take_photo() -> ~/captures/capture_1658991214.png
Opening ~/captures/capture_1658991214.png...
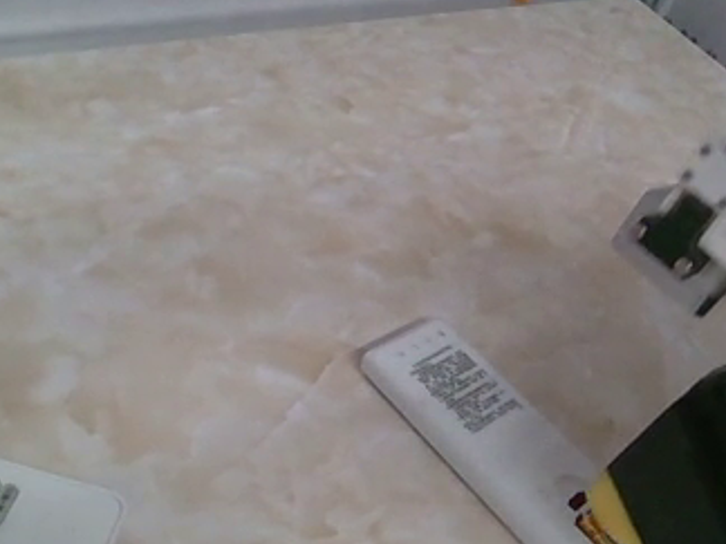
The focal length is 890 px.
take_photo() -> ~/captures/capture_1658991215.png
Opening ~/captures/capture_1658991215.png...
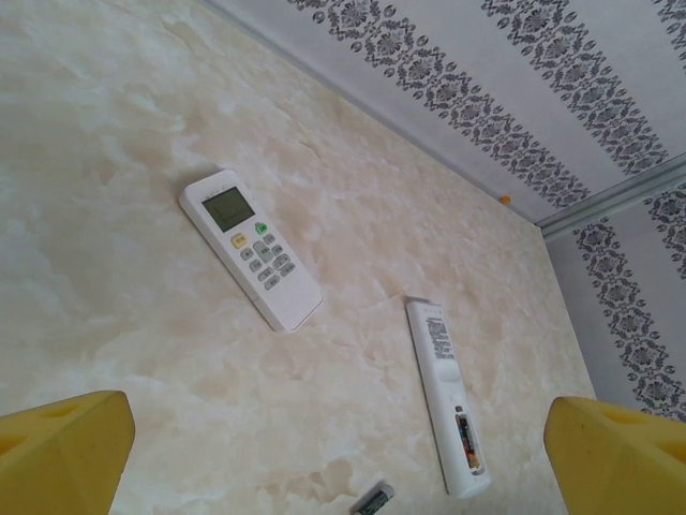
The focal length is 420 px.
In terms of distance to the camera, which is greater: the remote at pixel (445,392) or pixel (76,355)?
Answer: The remote at pixel (445,392)
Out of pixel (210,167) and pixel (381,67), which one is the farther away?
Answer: Pixel (381,67)
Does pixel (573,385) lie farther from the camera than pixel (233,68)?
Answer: Yes
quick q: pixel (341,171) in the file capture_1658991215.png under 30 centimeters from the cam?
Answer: No
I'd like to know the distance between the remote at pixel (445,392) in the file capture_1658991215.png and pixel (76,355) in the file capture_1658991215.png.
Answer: Roughly 30.7 centimeters
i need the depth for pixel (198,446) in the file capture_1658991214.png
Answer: Roughly 35.1 centimeters
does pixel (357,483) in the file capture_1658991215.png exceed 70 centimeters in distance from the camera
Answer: No
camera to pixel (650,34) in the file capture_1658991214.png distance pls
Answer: Roughly 74.0 centimeters
